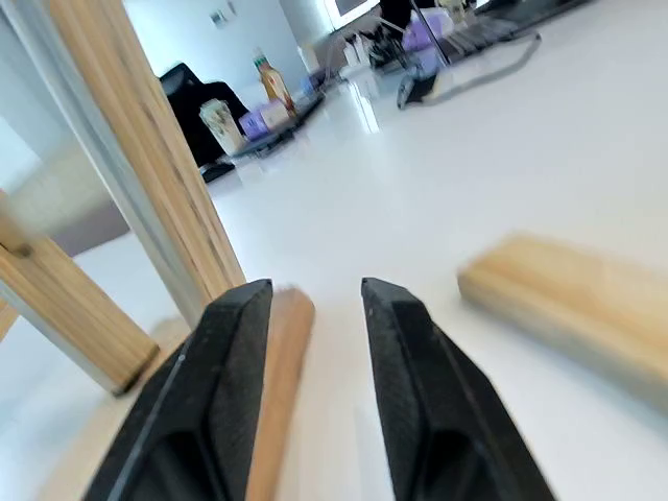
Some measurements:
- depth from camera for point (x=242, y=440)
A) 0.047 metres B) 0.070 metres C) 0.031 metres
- B
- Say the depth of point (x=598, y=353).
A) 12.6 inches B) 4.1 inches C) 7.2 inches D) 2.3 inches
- B
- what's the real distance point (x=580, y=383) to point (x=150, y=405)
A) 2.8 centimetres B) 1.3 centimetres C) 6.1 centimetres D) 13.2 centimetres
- D
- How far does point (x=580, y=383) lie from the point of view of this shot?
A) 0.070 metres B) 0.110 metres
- B
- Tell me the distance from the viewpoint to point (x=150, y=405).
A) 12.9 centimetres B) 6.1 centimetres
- B
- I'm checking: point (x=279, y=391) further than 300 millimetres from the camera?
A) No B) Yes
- A
